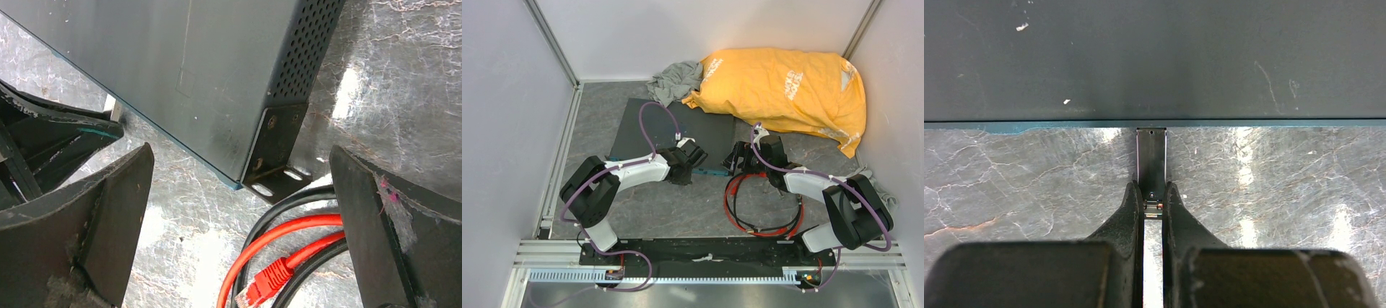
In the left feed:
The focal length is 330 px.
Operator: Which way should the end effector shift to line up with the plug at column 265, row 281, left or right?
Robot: Right
